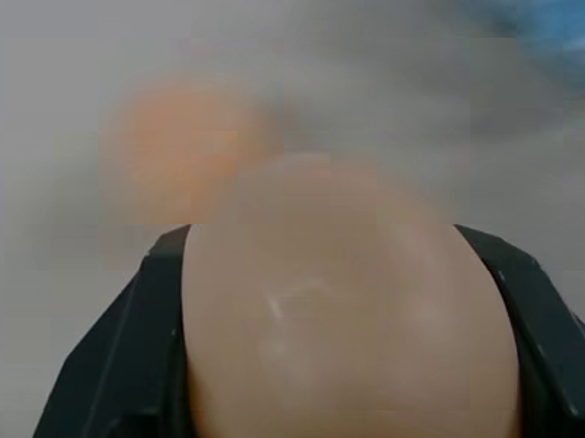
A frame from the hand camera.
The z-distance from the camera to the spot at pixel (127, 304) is 6.8 centimetres.
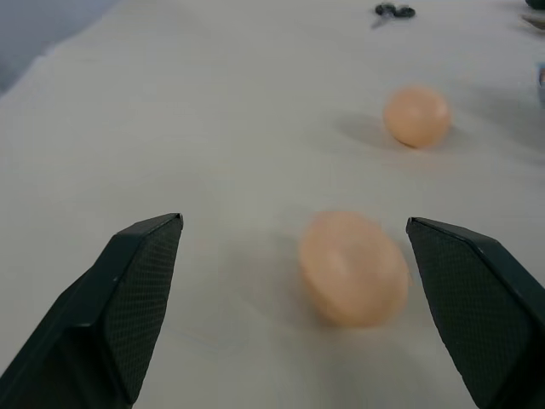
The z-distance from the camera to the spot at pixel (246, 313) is 12.5 centimetres.
